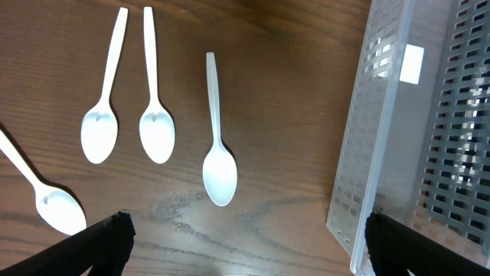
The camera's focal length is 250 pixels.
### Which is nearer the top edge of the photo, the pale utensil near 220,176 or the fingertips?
The pale utensil near 220,176 is closer to the top edge than the fingertips.

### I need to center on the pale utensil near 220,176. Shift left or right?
The pale utensil near 220,176? left.

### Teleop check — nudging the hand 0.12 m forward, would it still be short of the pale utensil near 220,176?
Yep.

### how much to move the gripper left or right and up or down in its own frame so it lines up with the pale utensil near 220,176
Move the gripper 0.031 m to the left and 0.091 m down.

